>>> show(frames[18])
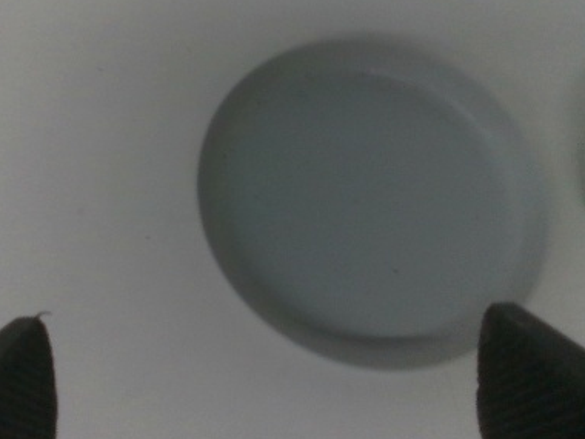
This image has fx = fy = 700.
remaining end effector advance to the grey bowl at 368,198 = 9.7in.
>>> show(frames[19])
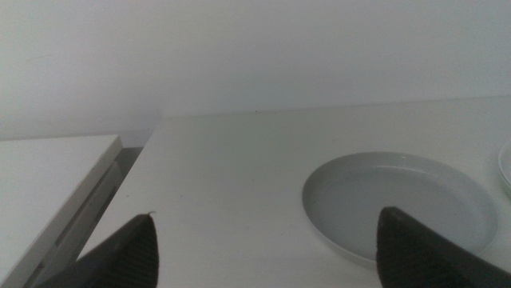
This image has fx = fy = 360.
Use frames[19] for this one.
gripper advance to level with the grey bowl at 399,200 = 9.2in.
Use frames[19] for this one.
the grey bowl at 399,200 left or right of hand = Right.
